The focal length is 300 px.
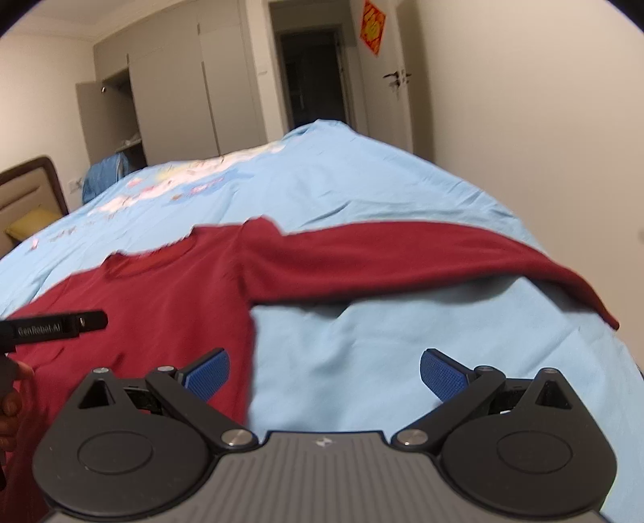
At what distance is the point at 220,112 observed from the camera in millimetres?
2434

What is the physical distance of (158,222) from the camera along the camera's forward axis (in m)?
0.609

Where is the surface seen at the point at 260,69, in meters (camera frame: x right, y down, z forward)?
(-0.593, -1.969, 2.267)

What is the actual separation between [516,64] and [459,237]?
1.519 metres

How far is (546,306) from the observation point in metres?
0.183

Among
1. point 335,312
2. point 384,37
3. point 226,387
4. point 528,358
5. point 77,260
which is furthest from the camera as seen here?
point 384,37

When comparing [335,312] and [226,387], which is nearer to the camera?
[226,387]

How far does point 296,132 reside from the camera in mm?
1510

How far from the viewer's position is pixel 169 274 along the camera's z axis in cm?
34.7

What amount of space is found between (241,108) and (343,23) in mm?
2090

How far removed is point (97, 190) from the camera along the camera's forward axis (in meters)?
2.130

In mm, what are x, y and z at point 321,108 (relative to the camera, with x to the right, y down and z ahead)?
(-25, -2433, 3777)

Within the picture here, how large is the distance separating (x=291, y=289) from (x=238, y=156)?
49.78 inches

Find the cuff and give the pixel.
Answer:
[600,310]

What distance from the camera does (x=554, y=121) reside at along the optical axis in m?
0.916

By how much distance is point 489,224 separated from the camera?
343 millimetres

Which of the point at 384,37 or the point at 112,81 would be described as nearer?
the point at 384,37

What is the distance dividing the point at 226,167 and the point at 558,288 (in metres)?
1.165
